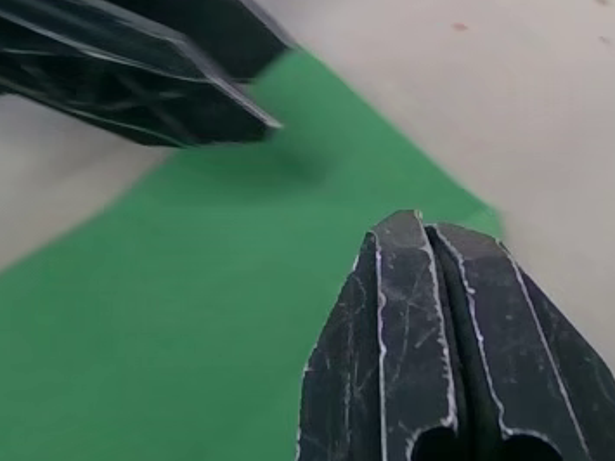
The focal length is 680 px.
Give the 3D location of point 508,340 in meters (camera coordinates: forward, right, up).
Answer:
(0.066, 0.020, -0.011)

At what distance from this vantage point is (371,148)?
0.189 m

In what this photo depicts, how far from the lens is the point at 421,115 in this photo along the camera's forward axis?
0.202m

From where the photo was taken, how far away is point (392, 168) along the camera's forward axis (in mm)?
184

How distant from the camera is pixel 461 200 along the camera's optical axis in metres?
0.177

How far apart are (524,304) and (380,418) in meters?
0.021

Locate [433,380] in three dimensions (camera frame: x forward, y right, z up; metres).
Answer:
(0.063, 0.012, -0.014)

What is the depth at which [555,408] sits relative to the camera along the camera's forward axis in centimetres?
6.1

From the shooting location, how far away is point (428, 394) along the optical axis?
2.42 inches

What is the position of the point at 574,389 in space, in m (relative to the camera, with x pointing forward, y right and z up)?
(0.063, 0.025, -0.015)

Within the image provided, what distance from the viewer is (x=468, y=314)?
7.0 centimetres

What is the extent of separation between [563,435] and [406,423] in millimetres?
14

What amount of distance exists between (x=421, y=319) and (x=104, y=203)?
0.145 m

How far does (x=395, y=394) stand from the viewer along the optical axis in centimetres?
6.2

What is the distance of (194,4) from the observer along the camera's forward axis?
0.616ft
